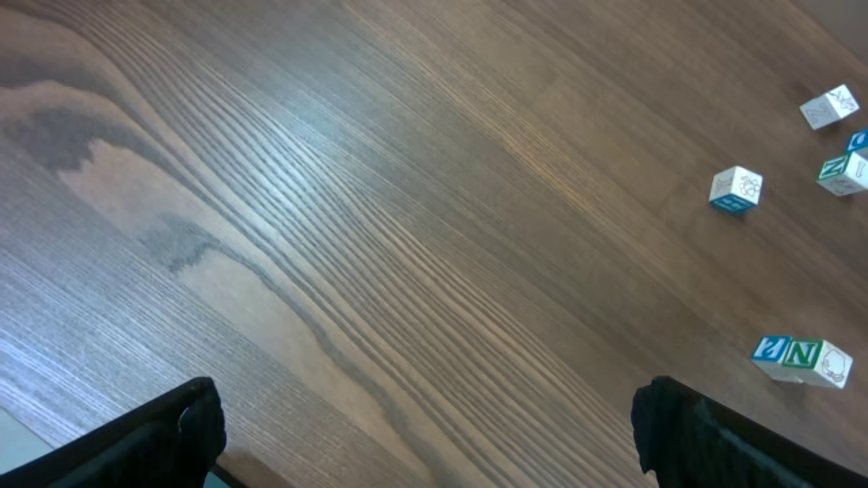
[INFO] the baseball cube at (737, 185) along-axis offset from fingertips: 0.33 m
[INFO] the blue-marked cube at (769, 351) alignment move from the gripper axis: Right: 0.31 m; down: 0.20 m
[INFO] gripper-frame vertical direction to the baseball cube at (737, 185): Down
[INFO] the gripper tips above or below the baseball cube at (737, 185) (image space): Below
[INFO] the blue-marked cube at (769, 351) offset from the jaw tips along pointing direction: 0.25 m
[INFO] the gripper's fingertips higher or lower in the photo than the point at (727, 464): Higher
